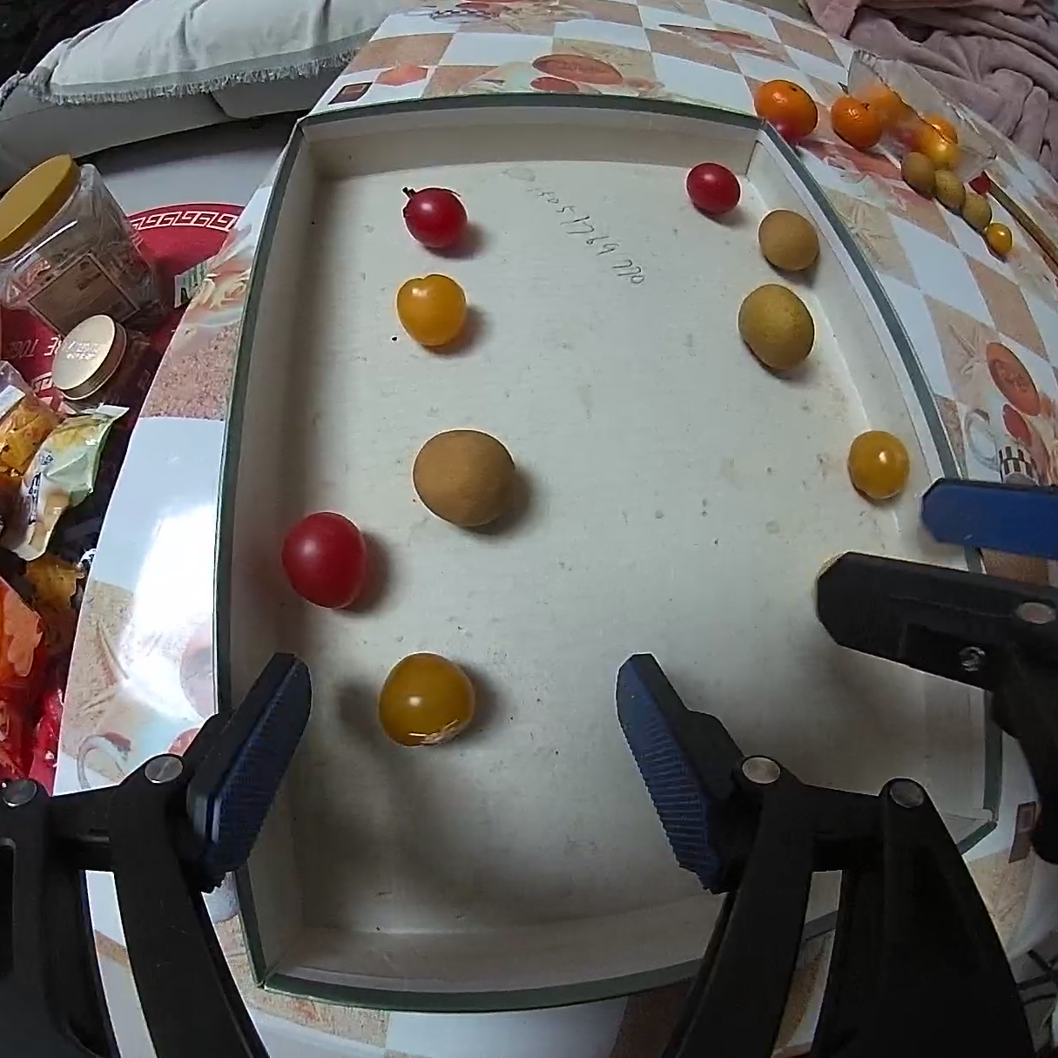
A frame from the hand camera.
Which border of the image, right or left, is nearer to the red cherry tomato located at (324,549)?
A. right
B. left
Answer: B
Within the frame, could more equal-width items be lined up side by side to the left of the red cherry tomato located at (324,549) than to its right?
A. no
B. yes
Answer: A
